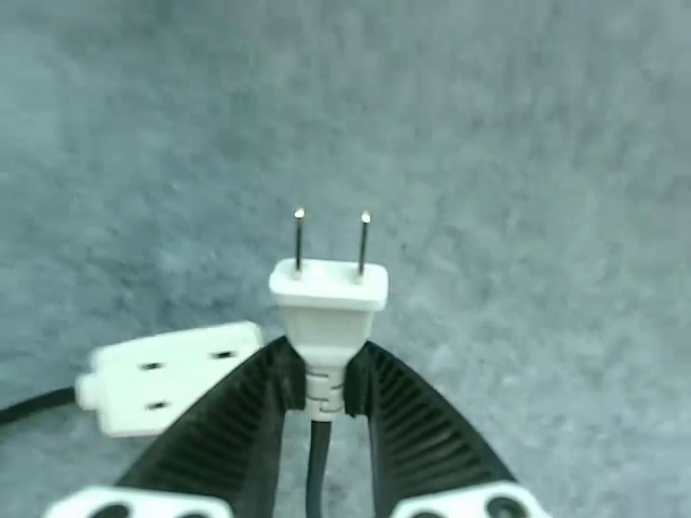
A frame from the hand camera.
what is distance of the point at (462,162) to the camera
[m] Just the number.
0.179
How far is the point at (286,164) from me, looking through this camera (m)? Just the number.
0.174
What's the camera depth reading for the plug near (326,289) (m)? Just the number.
0.101
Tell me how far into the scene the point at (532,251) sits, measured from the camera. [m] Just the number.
0.178
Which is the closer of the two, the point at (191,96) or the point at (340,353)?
point at (340,353)
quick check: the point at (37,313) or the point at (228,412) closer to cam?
point at (228,412)
